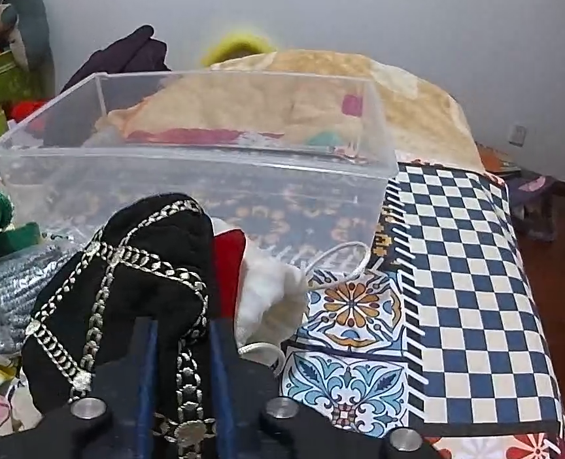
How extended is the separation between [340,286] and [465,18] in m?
1.604

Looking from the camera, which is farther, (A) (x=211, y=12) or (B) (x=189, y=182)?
(A) (x=211, y=12)

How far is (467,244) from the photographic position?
0.269m

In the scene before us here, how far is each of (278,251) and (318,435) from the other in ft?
0.557

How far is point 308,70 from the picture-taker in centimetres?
82.7

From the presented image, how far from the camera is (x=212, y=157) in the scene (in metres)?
0.202

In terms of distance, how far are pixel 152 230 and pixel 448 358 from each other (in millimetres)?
164

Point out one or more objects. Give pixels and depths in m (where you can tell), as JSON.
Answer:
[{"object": "patterned bedspread", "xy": [476, 271], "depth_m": 0.248}, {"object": "black embroidered cap", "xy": [123, 295], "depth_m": 0.127}, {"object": "clear plastic bin", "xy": [189, 167]}]

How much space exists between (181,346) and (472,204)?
0.276 m

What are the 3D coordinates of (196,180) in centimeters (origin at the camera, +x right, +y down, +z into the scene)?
(-4.5, -2.6, 21.1)

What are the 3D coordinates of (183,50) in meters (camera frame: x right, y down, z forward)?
(-0.382, -0.756, 1.545)

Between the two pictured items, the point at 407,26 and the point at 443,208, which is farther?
the point at 407,26

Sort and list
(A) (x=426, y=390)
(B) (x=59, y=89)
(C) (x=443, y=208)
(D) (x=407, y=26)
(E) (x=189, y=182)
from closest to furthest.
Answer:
(A) (x=426, y=390), (E) (x=189, y=182), (C) (x=443, y=208), (D) (x=407, y=26), (B) (x=59, y=89)

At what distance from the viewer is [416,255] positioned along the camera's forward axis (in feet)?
0.851

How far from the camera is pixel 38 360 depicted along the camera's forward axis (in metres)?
0.133

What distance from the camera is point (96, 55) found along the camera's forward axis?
3.240 ft

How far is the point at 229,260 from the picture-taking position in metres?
0.139

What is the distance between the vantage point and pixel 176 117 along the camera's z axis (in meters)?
0.349
